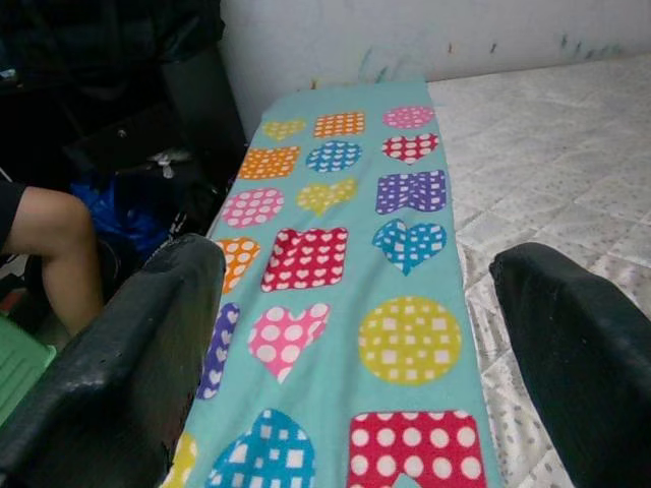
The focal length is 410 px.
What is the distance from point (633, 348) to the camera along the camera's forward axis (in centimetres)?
6.0

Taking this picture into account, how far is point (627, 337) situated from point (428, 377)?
0.47 meters

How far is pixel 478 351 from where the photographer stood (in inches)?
20.52

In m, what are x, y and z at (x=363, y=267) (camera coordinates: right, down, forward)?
(0.057, 0.047, 0.659)

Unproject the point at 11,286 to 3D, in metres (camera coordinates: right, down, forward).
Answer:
(-0.825, 0.124, 1.069)

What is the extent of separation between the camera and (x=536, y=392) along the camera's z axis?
0.09 metres

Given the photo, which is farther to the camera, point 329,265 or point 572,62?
point 572,62

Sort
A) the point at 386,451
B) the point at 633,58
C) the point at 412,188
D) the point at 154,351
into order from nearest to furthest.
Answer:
the point at 154,351
the point at 386,451
the point at 412,188
the point at 633,58

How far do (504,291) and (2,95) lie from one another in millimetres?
1315

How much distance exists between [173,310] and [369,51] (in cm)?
131.8

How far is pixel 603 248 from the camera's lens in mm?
618

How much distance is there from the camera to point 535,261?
0.09m

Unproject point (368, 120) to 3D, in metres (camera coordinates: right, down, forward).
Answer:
(0.107, -0.310, 1.083)

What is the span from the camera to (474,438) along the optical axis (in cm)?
43.4

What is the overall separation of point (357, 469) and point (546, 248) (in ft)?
1.37

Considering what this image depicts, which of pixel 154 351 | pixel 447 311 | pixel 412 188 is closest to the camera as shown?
pixel 154 351

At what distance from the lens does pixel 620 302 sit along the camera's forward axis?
69 millimetres

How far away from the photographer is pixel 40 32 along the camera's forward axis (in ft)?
3.02

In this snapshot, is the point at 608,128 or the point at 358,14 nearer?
the point at 608,128

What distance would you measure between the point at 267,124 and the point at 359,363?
2.683 ft

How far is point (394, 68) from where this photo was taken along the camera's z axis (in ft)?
4.15

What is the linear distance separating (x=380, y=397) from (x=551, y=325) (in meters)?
0.45

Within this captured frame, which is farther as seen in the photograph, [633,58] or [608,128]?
[633,58]
